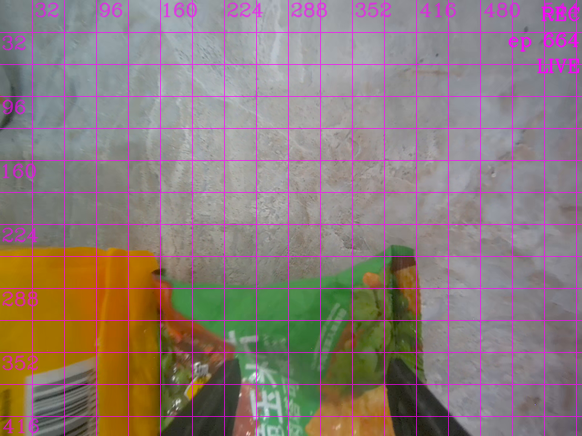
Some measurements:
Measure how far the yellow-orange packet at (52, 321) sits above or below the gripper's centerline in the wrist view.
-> Up 0.015 meters
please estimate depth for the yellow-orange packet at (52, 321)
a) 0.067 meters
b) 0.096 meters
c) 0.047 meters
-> b)
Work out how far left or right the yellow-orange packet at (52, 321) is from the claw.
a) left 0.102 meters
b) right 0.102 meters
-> a)
